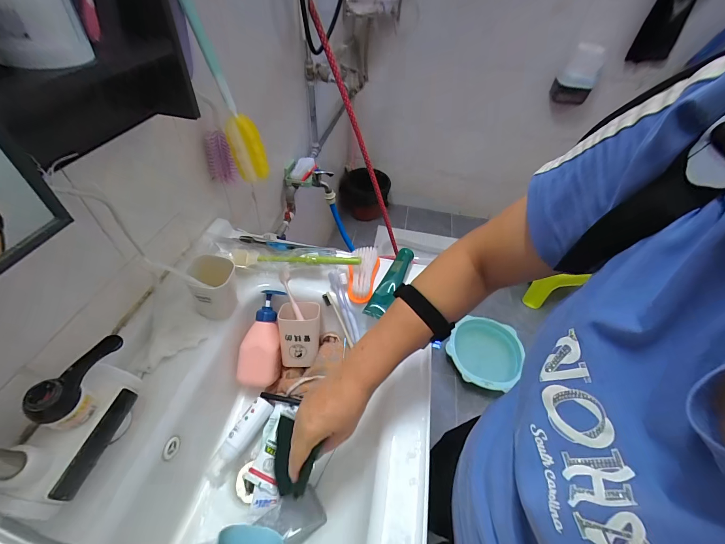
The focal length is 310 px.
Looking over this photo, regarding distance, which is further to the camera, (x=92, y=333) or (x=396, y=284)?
(x=396, y=284)

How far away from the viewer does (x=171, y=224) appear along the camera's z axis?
54.2 cm

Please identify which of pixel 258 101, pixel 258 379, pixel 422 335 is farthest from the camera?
pixel 258 101

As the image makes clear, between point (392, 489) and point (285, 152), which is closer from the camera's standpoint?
point (392, 489)

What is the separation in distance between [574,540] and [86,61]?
0.517 meters

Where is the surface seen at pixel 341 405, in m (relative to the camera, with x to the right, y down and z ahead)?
(-0.025, 0.155, 0.362)

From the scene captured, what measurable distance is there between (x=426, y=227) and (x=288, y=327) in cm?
150.5

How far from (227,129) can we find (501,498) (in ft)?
2.004

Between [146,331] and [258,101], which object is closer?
[146,331]

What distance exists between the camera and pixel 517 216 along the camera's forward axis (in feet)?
0.988

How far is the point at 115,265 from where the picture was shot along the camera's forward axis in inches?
17.42

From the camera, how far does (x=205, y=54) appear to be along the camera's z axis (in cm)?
47.0

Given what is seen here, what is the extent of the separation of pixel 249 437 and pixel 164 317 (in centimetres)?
23.7

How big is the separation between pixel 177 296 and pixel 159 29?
37.7 centimetres

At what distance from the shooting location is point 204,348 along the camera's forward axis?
501 millimetres

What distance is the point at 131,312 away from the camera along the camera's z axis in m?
0.493

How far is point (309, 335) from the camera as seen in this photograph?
539 millimetres

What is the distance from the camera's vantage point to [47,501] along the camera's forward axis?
30.4 centimetres

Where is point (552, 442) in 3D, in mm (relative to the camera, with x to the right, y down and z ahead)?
(118, 105, 194)

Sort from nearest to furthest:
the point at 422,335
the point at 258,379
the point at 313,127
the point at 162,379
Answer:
the point at 422,335, the point at 162,379, the point at 258,379, the point at 313,127

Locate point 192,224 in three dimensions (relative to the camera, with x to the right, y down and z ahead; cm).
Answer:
(-32.7, -9.1, 59.7)

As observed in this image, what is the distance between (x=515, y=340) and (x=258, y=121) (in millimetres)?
1275

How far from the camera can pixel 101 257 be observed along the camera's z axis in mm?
426
